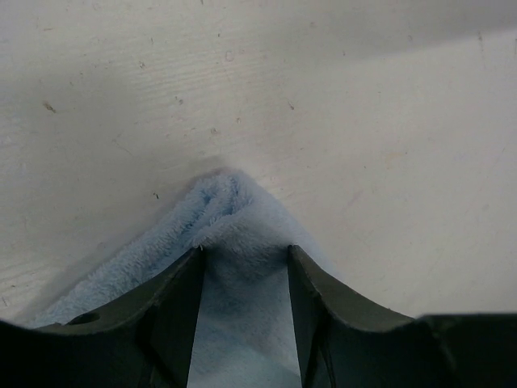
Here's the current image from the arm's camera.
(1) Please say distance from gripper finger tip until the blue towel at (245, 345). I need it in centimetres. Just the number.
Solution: 6.5
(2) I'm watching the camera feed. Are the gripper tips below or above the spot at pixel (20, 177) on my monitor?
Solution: below
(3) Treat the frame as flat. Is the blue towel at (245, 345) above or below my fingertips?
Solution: below
